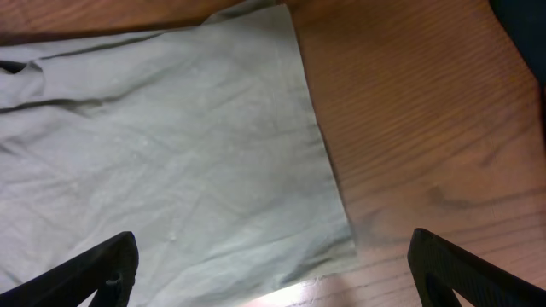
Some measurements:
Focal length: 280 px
Compared with the fingertips, the leg hem near (315, 153) sits off to the side by 4 cm right.
The along-axis distance from the fingertips to the leg hem near (315, 153) works out to 16 cm.
